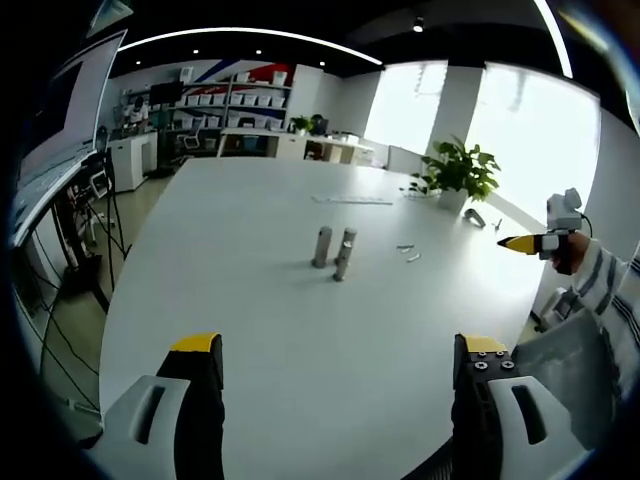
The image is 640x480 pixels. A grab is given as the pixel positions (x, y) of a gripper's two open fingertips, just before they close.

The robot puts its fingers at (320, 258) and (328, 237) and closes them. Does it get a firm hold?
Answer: Yes

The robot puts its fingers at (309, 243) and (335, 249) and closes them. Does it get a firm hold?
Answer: Yes

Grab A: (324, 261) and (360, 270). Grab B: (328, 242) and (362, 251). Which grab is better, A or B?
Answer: B

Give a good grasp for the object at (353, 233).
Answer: [[340, 236], [349, 267]]

